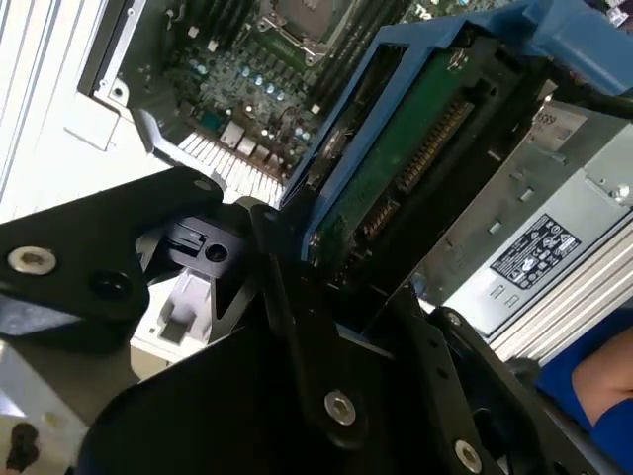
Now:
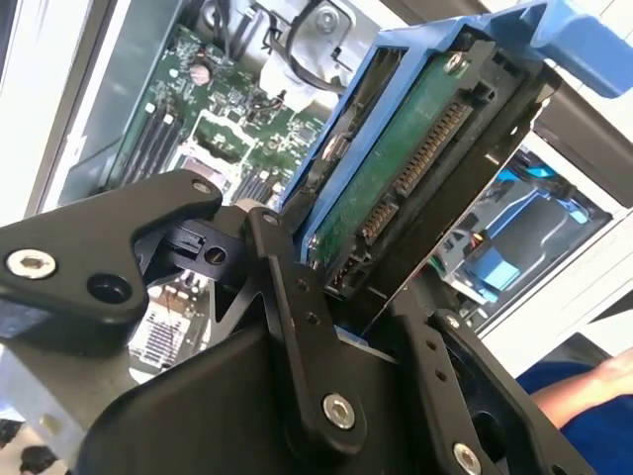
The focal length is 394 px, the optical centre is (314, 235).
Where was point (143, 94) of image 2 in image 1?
out of view
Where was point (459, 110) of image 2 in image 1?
moved
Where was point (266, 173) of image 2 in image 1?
out of view
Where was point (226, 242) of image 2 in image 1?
moved
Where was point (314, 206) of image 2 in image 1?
moved
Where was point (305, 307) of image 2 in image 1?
on the gripper
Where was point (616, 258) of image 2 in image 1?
out of view
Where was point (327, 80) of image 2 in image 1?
out of view
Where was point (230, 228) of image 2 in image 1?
moved
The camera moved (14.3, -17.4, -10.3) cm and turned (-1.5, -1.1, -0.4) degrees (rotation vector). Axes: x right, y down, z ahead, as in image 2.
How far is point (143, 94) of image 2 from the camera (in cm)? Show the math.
In image 1: out of view, so can't triangulate
Estimated depth ≈ 42.3 cm
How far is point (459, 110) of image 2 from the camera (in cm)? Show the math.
In image 1: it moved, so can't triangulate
Estimated depth ≈ 9.5 cm
